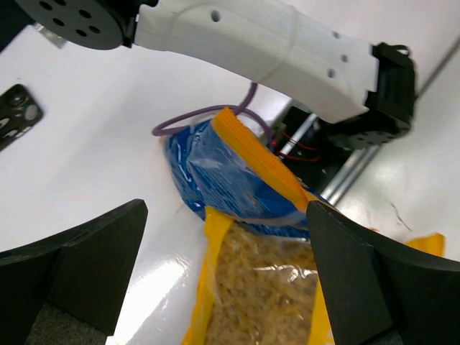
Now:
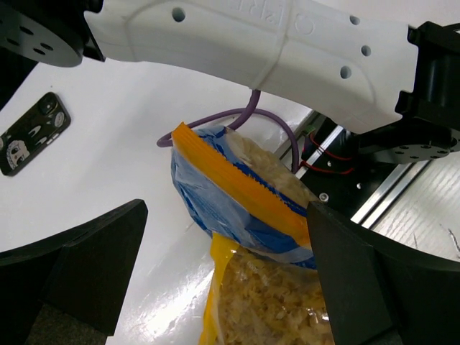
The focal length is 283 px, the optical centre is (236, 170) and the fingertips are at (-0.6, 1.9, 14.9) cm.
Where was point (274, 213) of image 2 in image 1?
[283, 182]
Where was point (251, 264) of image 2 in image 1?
[244, 235]
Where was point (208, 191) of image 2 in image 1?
[225, 167]
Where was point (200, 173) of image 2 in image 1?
[229, 149]
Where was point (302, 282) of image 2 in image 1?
[285, 250]
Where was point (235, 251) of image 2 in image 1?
[229, 225]
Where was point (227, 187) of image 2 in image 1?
[250, 160]
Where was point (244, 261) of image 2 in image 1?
[237, 235]
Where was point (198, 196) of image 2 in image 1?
[208, 174]
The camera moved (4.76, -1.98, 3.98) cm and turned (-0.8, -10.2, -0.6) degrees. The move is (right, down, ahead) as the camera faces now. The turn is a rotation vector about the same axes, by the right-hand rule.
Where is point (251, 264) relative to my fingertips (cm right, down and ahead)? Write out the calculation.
In image 1: (244, 235)
Lens distortion: small
Corrected for the turn = (244, 235) rotated by (0.8, 10.2, 0.6) degrees = (294, 233)
Disparity in x = 294 − 251 = 43 px
Pixels from centre = 294 − 236 = 58 px
Depth = (focal length × move right − pixels from centre × move ahead) ÷ disparity = (283 × 4.76 − 58 × 3.98) ÷ 43 = (1347.08 − 230.84) ÷ 43 = 1116.24 ÷ 43 = 26.0 cm
Right of the camera = (x − centre x) × depth ÷ focal length = (251 − 236) × 26.0 ÷ 283 = 1.4 cm
Down from the camera = (y − centre y) × depth ÷ focal length = (264 − 170) × 26.0 ÷ 283 = 8.6 cm
From the fingertips = (right, down, depth) − fingertips = (1.4, 8.6, 26.0) − (-0.6, 1.9, 14.9) = (2.0, 6.7, 11.1) cm
Would the fingertips close on that exact spot? no
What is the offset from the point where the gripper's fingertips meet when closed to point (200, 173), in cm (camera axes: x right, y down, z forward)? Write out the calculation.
In image 1: (229, 149)
Lens distortion: small
Corrected for the turn = (229, 149) rotated by (0.8, 10.2, 0.6) degrees = (280, 145)
Disparity in x = 280 − 200 = 80 px
Pixels from centre = 280 − 236 = 44 px
Depth = (focal length × move right − pixels from centre × move ahead) ÷ disparity = (283 × 4.76 − 44 × 3.98) ÷ 80 = (1347.08 − 175.12) ÷ 80 = 1171.96 ÷ 80 = 14.6 cm
Right of the camera = (x − centre x) × depth ÷ focal length = (200 − 236) × 14.6 ÷ 283 = -1.9 cm
Down from the camera = (y − centre y) × depth ÷ focal length = (173 − 170) × 14.6 ÷ 283 = 0.2 cm
From the fingertips = (right, down, depth) − fingertips = (-1.9, 0.2, 14.6) − (-0.6, 1.9, 14.9) = (-1.3, -1.7, -0.3) cm
Would the fingertips close on that exact spot? maybe
